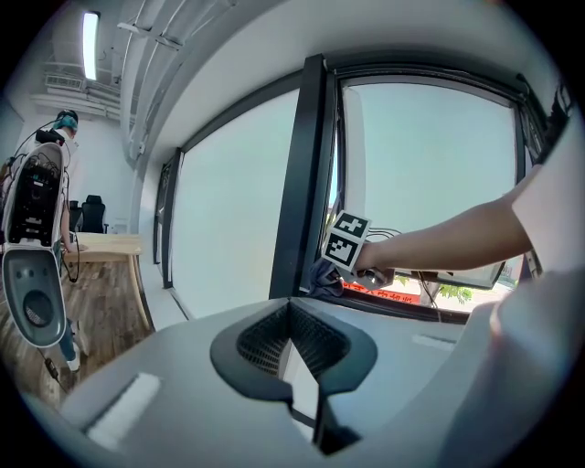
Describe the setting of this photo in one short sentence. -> It is an indoor room with white walls, a wood-look floor and large dark-framed windows.
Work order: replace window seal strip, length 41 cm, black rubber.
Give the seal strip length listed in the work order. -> 41 cm
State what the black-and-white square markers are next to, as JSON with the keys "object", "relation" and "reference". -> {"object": "black-and-white square markers", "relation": "next to", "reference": "a person's hand"}
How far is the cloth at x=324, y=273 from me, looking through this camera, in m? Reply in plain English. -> Around 0.310 m.
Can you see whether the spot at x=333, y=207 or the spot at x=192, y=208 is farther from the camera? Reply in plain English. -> It would be the spot at x=192, y=208.
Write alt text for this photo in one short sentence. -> Fisheye view past a gripper of an arm reaching toward a window while another person stands at the left.
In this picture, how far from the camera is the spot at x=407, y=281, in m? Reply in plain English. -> 0.462 m, roughly.
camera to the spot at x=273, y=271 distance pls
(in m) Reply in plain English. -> It's 0.380 m away.
